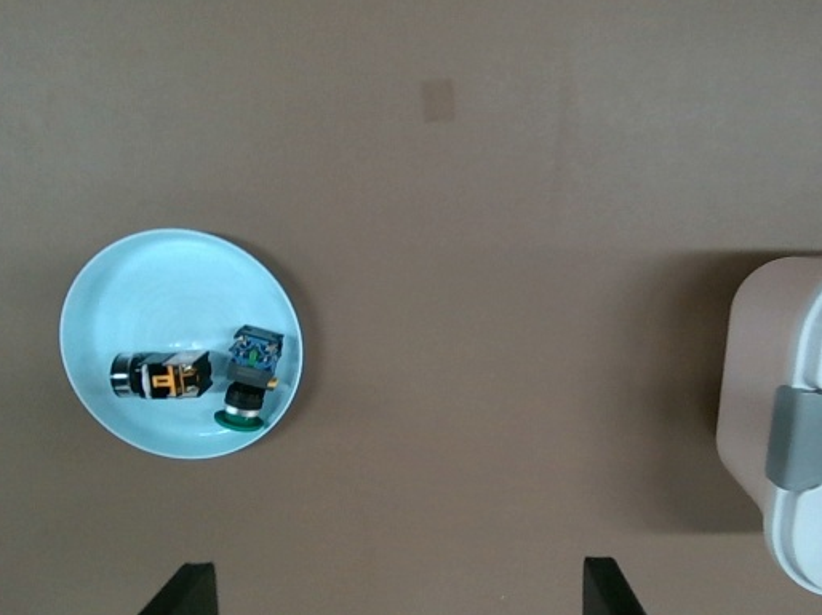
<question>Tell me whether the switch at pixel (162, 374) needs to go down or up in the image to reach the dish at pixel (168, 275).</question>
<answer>up</answer>
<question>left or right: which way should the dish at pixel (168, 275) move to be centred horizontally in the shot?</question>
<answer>right</answer>
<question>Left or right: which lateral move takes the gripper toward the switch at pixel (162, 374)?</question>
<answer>left</answer>
